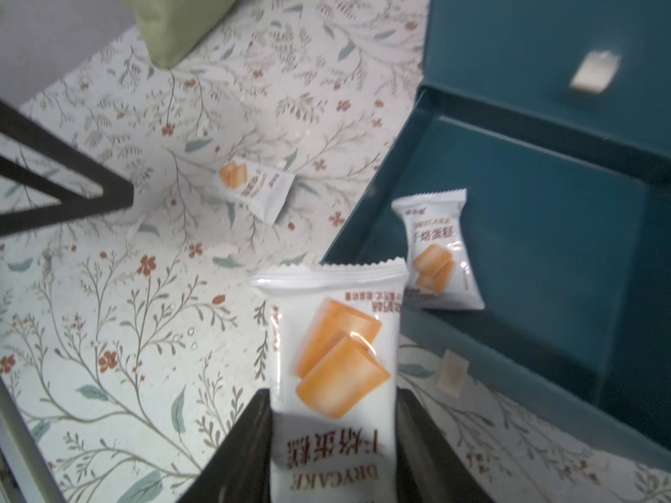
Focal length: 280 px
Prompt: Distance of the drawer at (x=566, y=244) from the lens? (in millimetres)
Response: Estimated at 221 millimetres.

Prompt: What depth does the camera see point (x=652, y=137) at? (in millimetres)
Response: The camera is 154 millimetres from point (x=652, y=137).

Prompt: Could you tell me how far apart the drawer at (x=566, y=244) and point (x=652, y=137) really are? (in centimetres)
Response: They're about 8.5 centimetres apart.

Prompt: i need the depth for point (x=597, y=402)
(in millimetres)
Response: It's about 181 millimetres away.

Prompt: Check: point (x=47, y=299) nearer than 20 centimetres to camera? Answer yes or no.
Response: No.

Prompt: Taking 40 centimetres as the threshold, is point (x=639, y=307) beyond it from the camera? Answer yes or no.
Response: No.

